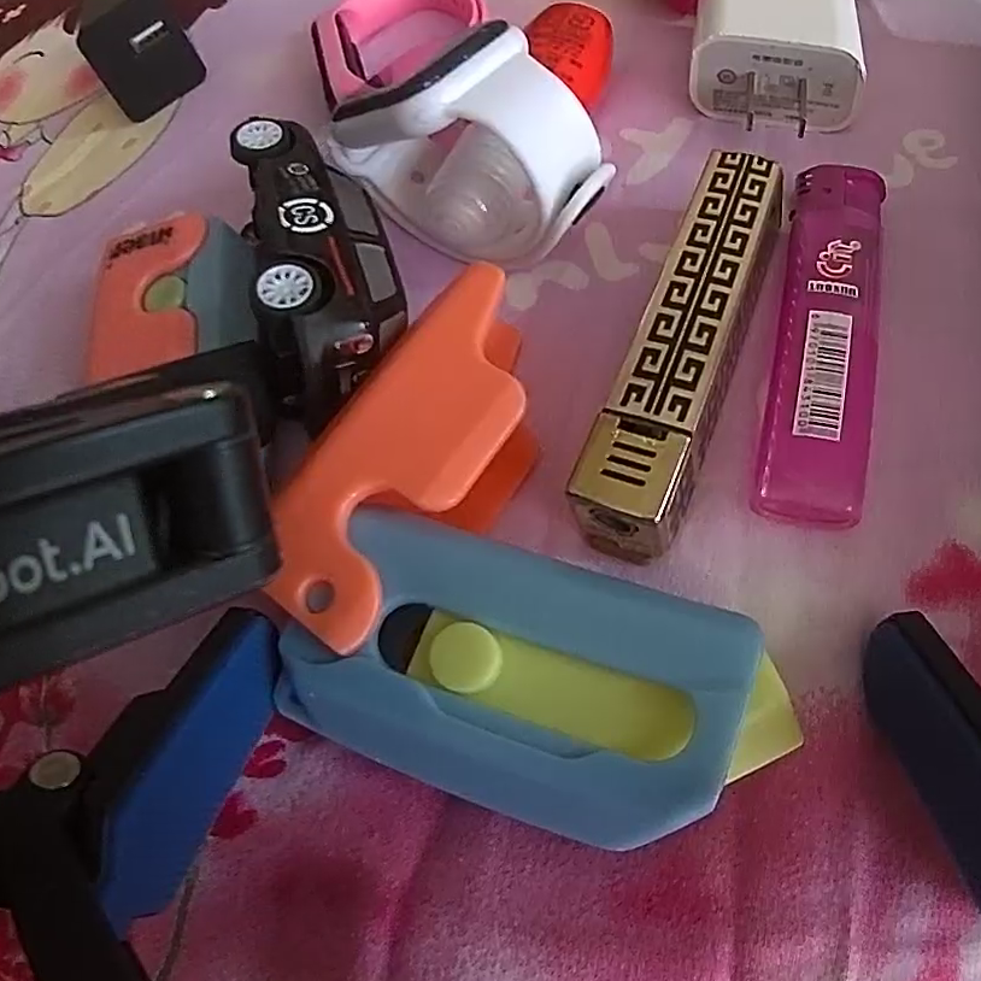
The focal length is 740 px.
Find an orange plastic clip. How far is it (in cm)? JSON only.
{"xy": [435, 436], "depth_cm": 11.7}
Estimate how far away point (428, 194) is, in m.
0.154
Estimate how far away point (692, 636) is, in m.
0.099
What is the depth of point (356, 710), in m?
0.098
